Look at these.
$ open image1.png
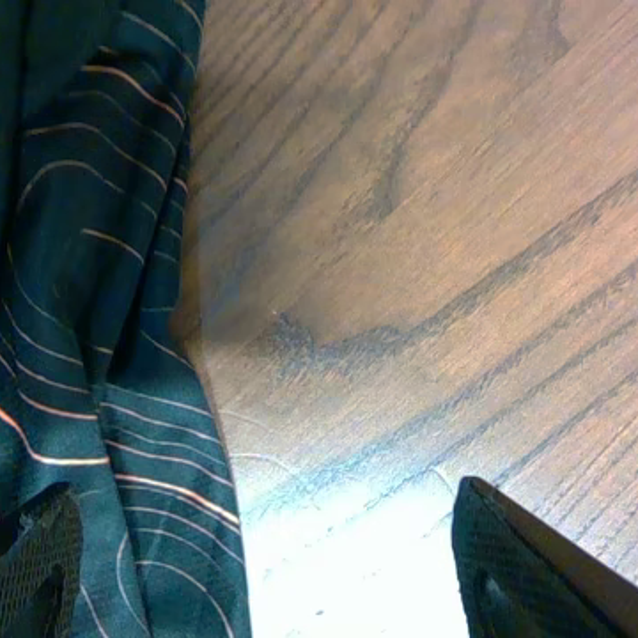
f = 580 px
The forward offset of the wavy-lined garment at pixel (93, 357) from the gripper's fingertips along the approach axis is 0.077 m.
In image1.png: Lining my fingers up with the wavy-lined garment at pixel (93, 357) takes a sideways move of 0.050 m to the left.
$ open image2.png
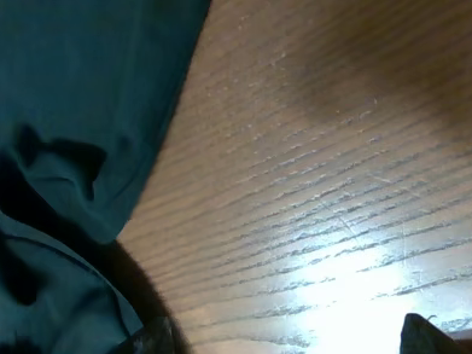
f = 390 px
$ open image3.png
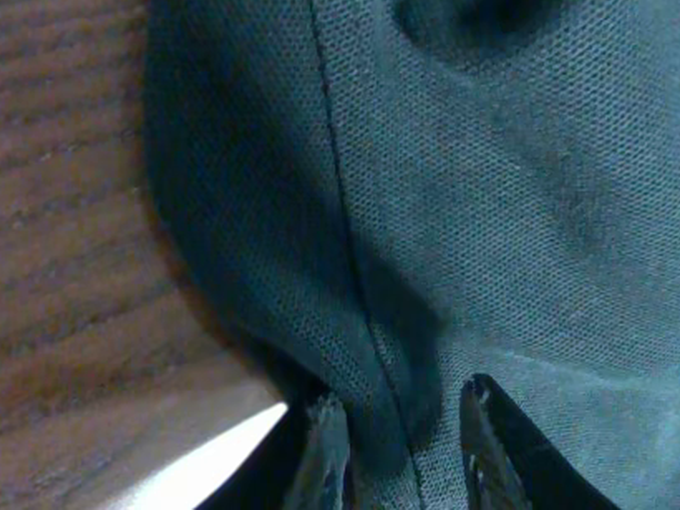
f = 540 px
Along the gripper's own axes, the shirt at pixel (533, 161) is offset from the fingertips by 0.024 m to the right, 0.038 m up and 0.019 m forward.
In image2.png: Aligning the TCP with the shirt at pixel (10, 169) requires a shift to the left.
